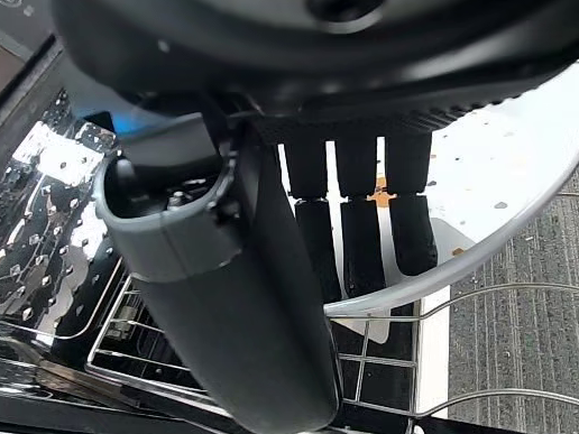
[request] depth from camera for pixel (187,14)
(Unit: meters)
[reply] 0.047 meters.
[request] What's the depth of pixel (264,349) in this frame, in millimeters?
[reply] 68 millimeters.
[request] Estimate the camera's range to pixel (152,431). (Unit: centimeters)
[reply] 23.7 centimeters.
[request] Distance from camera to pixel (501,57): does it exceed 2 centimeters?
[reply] Yes.
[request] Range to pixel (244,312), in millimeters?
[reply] 63 millimeters.
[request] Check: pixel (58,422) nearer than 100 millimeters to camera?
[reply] No.
